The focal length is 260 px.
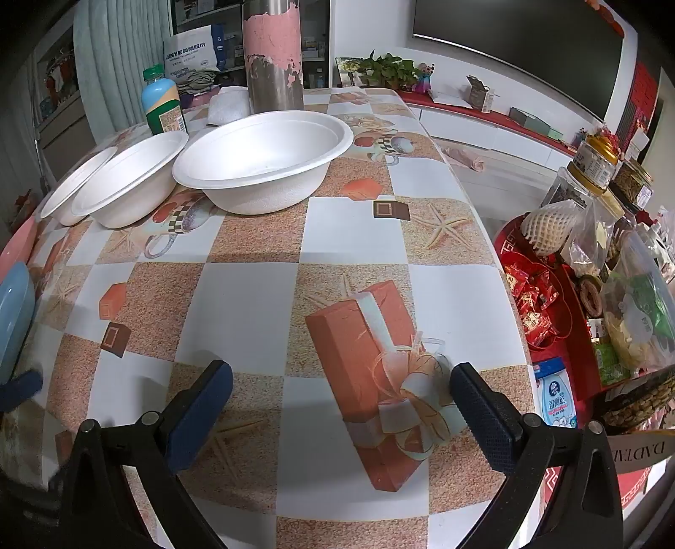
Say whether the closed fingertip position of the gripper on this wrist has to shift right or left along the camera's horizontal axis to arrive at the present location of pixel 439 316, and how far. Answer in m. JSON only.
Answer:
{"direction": "right", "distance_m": 0.041}

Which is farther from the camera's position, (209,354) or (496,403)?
(209,354)

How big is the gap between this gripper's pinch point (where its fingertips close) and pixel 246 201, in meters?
0.098

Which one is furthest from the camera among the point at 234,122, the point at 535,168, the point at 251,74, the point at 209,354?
the point at 535,168

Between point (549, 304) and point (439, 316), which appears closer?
point (439, 316)

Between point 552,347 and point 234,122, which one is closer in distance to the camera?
point 234,122

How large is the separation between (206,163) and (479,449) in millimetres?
218

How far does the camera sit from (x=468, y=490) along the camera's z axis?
0.064 meters

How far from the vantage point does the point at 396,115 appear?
0.813 feet

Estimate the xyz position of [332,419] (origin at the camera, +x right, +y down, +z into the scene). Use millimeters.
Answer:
(-3, 45, 82)

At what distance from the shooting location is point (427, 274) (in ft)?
0.386

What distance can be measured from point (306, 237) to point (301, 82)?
0.745ft

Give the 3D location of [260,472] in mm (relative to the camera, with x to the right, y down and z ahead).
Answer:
(-27, 62, 70)

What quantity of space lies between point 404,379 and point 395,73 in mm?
1822

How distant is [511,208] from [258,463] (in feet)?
4.856

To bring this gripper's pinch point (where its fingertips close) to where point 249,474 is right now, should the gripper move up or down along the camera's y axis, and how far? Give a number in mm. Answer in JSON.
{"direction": "down", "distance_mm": 27}

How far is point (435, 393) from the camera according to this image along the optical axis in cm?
8.7

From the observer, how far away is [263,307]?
0.352 feet

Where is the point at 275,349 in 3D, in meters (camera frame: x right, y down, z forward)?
(-0.025, 0.023, 0.097)

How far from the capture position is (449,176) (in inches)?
6.71

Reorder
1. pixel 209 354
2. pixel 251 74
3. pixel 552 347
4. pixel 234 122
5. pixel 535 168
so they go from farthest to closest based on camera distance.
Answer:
pixel 535 168
pixel 552 347
pixel 251 74
pixel 234 122
pixel 209 354

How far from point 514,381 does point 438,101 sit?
1.672 m

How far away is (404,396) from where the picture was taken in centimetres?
8.7

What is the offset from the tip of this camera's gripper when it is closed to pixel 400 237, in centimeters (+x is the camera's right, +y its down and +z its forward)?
(3.0, -6.3, 0.1)

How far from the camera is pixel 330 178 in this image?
16.2cm

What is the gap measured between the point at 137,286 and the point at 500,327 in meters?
0.181

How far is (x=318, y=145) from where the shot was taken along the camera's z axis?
179 millimetres
